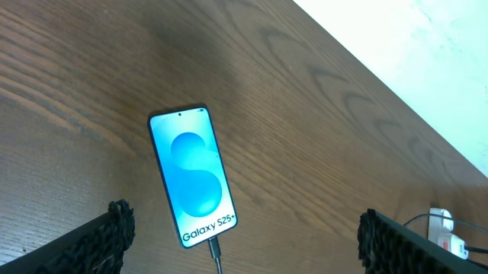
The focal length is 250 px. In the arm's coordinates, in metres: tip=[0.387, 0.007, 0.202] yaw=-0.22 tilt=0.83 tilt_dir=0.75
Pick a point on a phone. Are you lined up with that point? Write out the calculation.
Phone: at (184, 139)
Going straight down, the gripper lands at: (143, 198)
Offset right in the image ≈ 0.038 m
Offset up in the image ≈ 0.068 m
Image right, in the arm's axes = (cos(yaw), sin(yaw)) = (cos(-0.22), sin(-0.22)) = (0.976, -0.218)
Image up, in the arm's axes = (-sin(yaw), cos(yaw)) = (0.218, 0.976)
Move = offset right · image right + offset up · image up = 0.038 · (0.976, -0.218) + 0.068 · (0.218, 0.976) = (0.052, 0.058) m
Goal = tip + move = (0.387, 0.007) + (0.052, 0.058) = (0.439, 0.065) m
Length of the move = √(0.052² + 0.058²) = 0.078 m
Lined up (within 0.02 m)? 0.078 ≥ 0.02, so no
